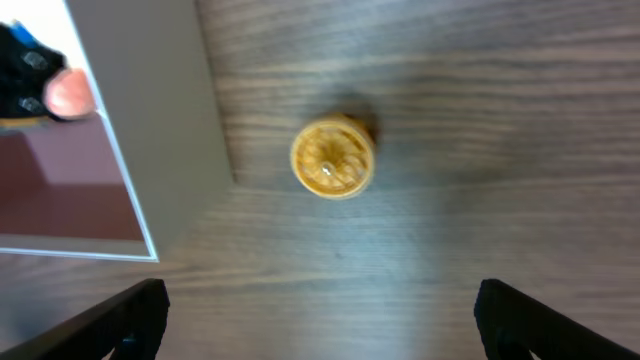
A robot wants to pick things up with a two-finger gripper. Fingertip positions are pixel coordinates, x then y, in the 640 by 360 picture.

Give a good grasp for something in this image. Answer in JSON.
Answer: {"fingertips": [[287, 126], [387, 176]]}

